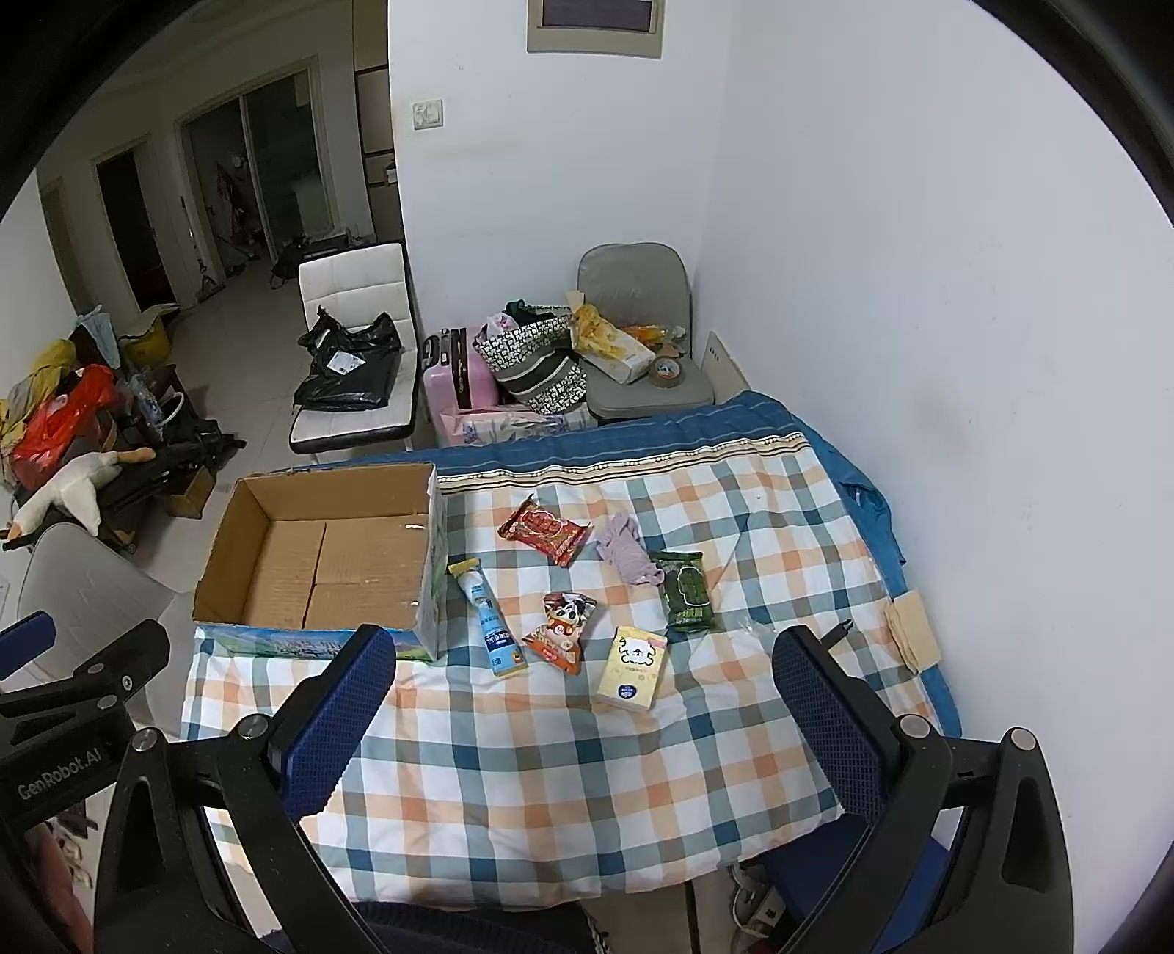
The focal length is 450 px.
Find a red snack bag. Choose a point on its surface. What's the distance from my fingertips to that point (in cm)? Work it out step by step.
Where the fingertips would meet: pixel (586, 623), depth ~ 12.9 cm
Red snack bag: pixel (543, 529), depth ~ 66.2 cm
Ahead = object depth - fingertip depth = 66.2 - 12.9 = 53.3 cm
Right of the fingertips ~ -5.9 cm
Down from the fingertips ~ 0.8 cm
Total distance = sqrt(ahead**2 + right**2 + down**2) = sqrt(53.3**2 + (-5.9)**2 + 0.8**2) = 53.6 cm
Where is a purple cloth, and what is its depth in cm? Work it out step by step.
Position in the image: (624, 557)
Edges: (607, 520), (638, 585)
Size in the image = sqrt((638 - 607)**2 + (585 - 520)**2) = 72 px
Physical size ~ 10.7 cm
Distance = focal length * physical size / size in the image = 450 * 10.7 / 72 = 66.9 cm
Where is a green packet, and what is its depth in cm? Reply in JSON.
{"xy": [684, 591], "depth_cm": 57.8}
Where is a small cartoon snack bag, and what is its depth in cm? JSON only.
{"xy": [565, 624], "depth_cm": 54.9}
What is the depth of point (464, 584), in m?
0.60
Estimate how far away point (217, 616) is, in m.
0.48
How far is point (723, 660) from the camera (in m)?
0.57
